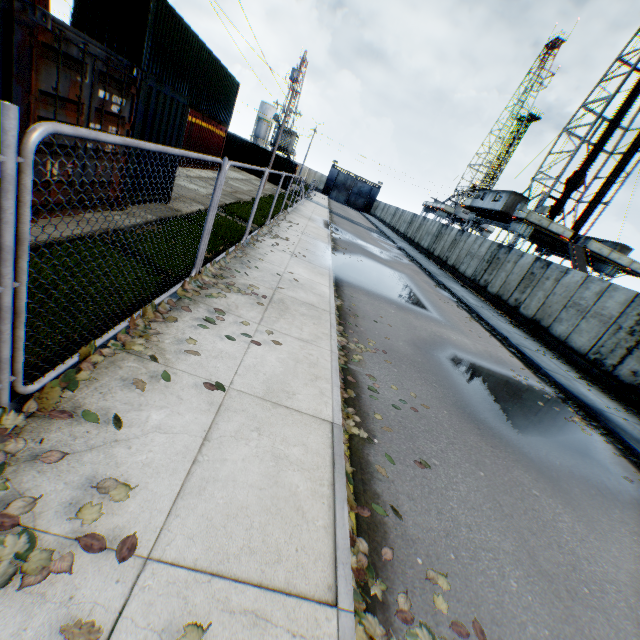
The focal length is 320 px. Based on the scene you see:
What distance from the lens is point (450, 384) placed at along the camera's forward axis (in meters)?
6.97

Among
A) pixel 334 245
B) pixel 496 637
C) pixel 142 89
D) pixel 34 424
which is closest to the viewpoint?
pixel 34 424

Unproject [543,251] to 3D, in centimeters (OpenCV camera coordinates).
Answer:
(2464, -755, 3528)

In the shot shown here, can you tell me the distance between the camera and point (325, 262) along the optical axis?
38.3 ft

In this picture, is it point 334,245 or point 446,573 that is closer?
point 446,573

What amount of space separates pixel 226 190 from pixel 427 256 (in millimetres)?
20924

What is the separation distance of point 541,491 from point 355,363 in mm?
3421

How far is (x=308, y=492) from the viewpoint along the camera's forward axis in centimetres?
297

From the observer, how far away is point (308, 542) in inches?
101

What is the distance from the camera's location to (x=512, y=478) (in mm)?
4809

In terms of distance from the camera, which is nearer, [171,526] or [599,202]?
[171,526]

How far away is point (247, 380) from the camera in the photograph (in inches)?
159

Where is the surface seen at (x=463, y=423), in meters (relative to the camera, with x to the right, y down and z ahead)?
(2.55, 1.84, 5.69)

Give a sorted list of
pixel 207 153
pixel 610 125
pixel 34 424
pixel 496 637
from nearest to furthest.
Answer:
pixel 34 424 → pixel 496 637 → pixel 207 153 → pixel 610 125

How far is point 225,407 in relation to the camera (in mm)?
3488

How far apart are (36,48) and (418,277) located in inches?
690

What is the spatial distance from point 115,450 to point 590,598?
5027 mm

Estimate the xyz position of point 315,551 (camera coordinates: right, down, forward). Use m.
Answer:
(-0.04, 1.83, 2.53)

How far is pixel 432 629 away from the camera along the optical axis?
101 inches

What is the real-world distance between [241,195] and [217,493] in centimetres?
1815

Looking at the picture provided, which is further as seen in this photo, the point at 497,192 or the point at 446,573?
the point at 497,192

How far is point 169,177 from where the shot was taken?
9.59 m

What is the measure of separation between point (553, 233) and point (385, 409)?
31.0 m
